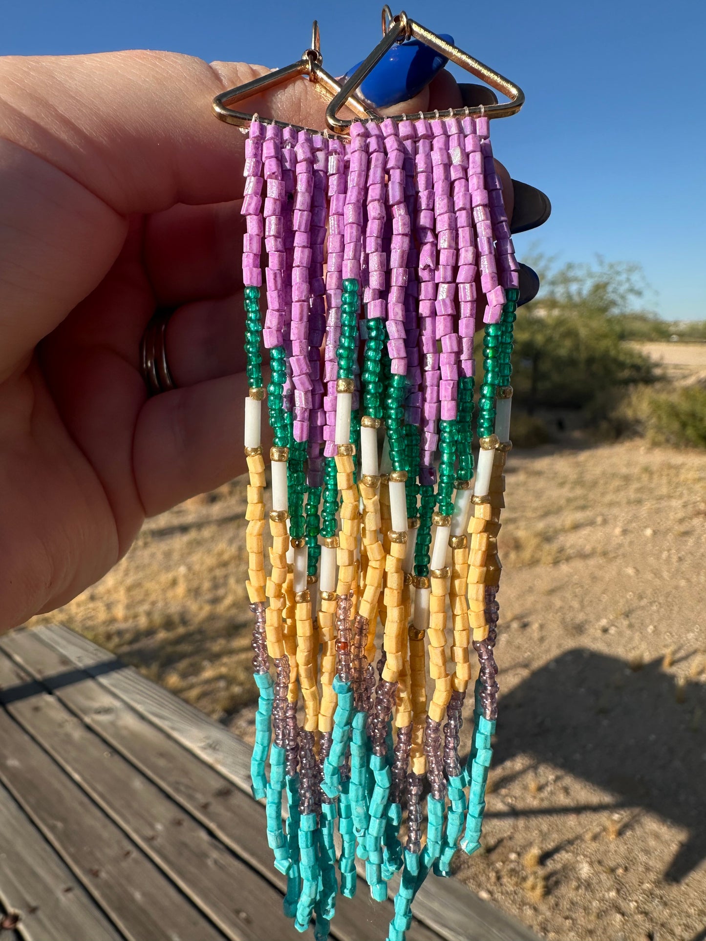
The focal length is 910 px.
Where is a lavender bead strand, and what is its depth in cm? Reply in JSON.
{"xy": [425, 299], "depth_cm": 12.7}
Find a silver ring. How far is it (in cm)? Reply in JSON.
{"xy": [156, 355], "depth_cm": 17.5}
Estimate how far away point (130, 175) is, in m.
0.141
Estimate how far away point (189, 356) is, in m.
0.174
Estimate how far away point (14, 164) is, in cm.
13.3
